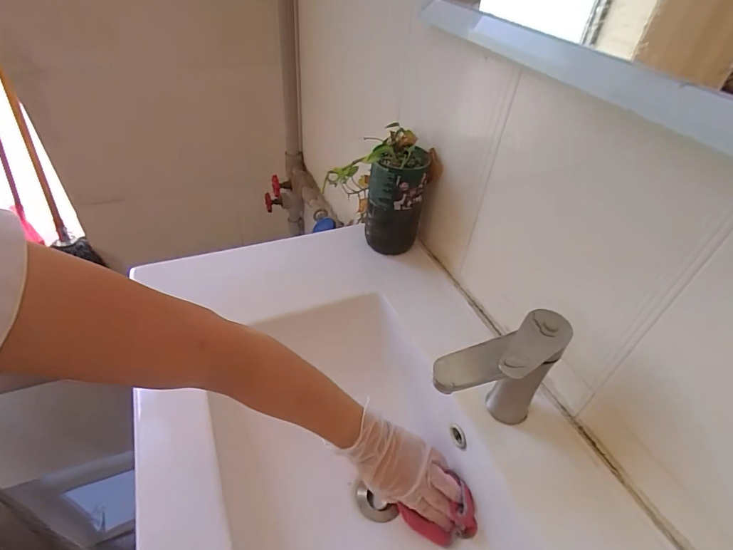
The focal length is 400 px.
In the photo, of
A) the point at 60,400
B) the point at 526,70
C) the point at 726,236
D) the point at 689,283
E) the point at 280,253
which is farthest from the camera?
the point at 60,400

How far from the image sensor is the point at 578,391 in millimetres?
453

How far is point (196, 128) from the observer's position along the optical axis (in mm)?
1227

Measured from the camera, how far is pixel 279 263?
2.296 ft

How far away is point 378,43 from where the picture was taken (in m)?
0.772

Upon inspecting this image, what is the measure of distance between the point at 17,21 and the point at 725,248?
4.707 ft

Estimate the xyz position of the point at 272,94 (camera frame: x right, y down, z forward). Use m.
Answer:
(-0.260, -0.502, 1.116)

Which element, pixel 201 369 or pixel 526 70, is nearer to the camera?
pixel 201 369

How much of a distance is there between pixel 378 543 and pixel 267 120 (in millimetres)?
1089

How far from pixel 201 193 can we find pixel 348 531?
1.203 meters

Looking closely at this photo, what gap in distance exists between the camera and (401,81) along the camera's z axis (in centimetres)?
81.6

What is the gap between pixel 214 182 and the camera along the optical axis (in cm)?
136.0

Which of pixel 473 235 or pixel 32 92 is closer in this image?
pixel 473 235

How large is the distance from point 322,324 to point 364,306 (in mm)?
67

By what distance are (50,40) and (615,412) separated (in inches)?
57.62

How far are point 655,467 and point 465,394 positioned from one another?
0.204 metres

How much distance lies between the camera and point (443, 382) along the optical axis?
0.371m

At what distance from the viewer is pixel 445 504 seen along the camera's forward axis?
0.470 meters

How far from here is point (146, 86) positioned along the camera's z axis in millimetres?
1145

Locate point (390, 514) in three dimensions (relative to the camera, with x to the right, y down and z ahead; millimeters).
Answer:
(30, 298, 500)

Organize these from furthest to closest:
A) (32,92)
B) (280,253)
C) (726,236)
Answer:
(32,92)
(280,253)
(726,236)

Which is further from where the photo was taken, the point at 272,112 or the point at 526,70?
the point at 272,112

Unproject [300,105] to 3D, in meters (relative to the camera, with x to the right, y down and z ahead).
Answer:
(-0.183, -0.470, 1.116)
